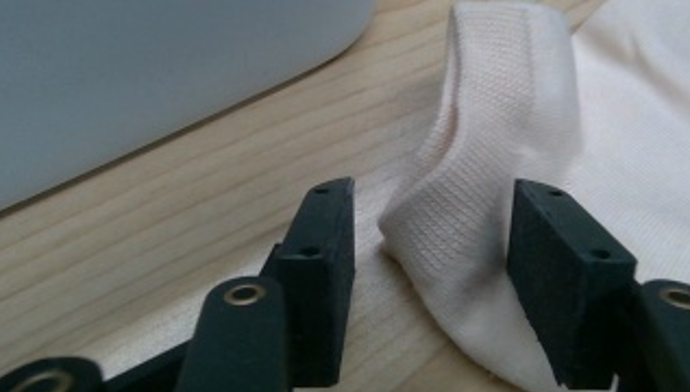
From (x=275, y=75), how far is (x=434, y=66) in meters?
0.050

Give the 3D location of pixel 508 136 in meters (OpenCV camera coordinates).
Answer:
(0.037, -0.013, 0.103)

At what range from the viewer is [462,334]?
102 millimetres

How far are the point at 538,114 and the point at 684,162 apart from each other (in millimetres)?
56

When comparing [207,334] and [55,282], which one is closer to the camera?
[207,334]

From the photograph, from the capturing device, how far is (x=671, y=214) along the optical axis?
11.8cm

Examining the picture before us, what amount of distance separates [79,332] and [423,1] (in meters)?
0.141

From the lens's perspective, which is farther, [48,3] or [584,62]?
[584,62]

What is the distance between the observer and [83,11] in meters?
0.091

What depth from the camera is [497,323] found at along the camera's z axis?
98mm

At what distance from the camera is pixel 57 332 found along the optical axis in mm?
108

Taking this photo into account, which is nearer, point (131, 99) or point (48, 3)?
point (48, 3)

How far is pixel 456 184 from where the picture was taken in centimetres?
9.1

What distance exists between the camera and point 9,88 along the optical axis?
95 millimetres

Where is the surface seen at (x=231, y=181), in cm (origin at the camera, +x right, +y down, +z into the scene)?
(-2.9, -0.4, 12.7)

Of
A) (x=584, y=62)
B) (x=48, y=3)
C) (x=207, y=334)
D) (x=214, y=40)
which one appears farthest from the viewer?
(x=584, y=62)

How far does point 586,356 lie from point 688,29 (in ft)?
0.458

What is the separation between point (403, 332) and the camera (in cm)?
10.6

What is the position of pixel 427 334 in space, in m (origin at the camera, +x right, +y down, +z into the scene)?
(0.019, 0.031, 0.105)

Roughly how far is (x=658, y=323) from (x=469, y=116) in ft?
0.163

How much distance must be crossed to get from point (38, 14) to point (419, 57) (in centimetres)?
10.0

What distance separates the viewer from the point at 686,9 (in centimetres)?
15.2

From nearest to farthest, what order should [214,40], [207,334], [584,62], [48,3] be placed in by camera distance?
[207,334], [48,3], [214,40], [584,62]
